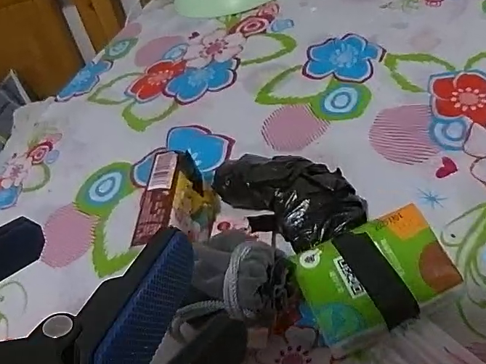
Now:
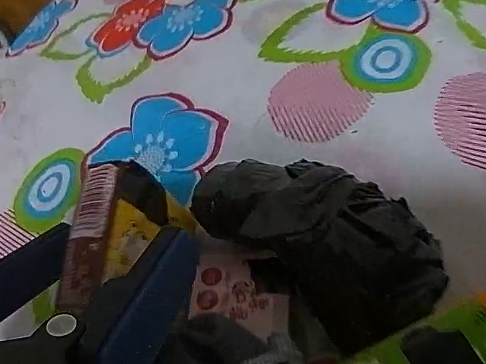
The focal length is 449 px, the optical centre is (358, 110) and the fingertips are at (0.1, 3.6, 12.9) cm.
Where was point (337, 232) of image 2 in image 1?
[299, 184]
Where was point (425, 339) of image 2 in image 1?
[346, 238]
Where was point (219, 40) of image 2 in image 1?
[227, 91]
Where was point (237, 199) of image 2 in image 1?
[242, 173]
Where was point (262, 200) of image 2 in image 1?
[257, 168]
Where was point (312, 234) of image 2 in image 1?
[284, 182]
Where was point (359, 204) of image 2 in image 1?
[312, 171]
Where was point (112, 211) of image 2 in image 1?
[175, 177]
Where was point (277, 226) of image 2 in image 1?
[264, 182]
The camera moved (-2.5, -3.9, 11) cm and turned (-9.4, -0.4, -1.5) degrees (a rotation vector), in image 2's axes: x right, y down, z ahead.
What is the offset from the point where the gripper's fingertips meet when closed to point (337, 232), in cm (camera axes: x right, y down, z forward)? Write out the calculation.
In image 1: (299, 184)
Lens distortion: small
Corrected for the turn = (299, 184) rotated by (9.4, 0.4, 1.5) degrees = (302, 108)
Disparity in y = 108 − 232 = -124 px
Pixels from centre = 108 − 110 = -2 px
Depth = (focal length × move down − pixels from centre × move ahead) / disparity = (449 × (-3.9) − (-2) × 11) / (-124) = (-1751.1 − (-22)) / (-124) = -1729.1 / (-124) = 13.9 cm
Right of the camera = (x − centre x) × depth / focal length = (337 − 358) × 13.9 / 449 = -0.7 cm
Down from the camera = (y − centre y) × depth / focal length = (232 − 110) × 13.9 / 449 = 3.8 cm
Offset = (right, down, depth) − fingertips = (-0.7, 3.8, 13.9) − (0.1, 3.6, 12.9) = (-0.8, 0.2, 1.0) cm
Would closing now pinch that exact spot? maybe
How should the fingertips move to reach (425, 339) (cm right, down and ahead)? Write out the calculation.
In image 1: (346, 238)
Lens distortion: too large to triangulate
Estimated depth ≈ 11.7 cm
Right of the camera ≈ 1.9 cm
Down from the camera ≈ 6.6 cm
Offset = (right, down, depth) − fingertips = (1.9, 6.6, 11.7) − (0.1, 3.6, 12.9) = (1.8, 3.0, -1.2) cm
Would closing now pinch that exact spot? no
